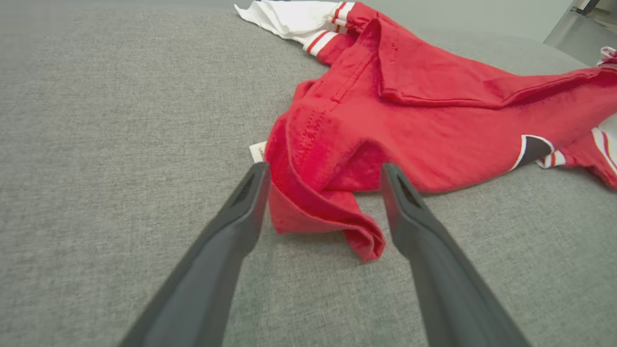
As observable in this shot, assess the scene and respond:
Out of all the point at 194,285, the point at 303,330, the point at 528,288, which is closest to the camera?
the point at 194,285

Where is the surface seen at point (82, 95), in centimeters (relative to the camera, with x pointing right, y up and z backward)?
(-14.1, 4.8, -16.7)

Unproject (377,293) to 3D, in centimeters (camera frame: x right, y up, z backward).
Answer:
(3.2, -5.5, -12.7)

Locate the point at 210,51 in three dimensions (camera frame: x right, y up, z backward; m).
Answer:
(-0.081, 0.102, -0.222)

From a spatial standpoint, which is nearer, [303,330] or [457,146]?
[303,330]

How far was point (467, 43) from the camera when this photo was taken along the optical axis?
346 millimetres

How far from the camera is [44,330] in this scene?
98 mm

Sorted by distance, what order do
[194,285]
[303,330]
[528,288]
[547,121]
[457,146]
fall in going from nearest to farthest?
[194,285] < [303,330] < [528,288] < [457,146] < [547,121]

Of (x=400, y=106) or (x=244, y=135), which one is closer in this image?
(x=244, y=135)

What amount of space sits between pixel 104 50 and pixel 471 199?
281 millimetres

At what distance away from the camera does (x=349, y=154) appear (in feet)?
0.45

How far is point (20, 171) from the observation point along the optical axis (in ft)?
0.43

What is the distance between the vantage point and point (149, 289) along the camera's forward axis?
0.368 ft

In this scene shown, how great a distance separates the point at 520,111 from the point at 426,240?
19.8cm

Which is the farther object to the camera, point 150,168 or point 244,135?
point 244,135

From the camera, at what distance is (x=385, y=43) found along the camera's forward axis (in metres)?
0.20

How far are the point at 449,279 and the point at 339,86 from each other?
149 mm

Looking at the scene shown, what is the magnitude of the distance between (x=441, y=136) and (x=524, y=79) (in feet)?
0.37

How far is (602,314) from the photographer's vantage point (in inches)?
5.49

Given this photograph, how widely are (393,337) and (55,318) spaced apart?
13.1 cm

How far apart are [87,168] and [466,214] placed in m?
0.21

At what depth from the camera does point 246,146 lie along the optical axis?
164mm

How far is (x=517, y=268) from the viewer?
145mm
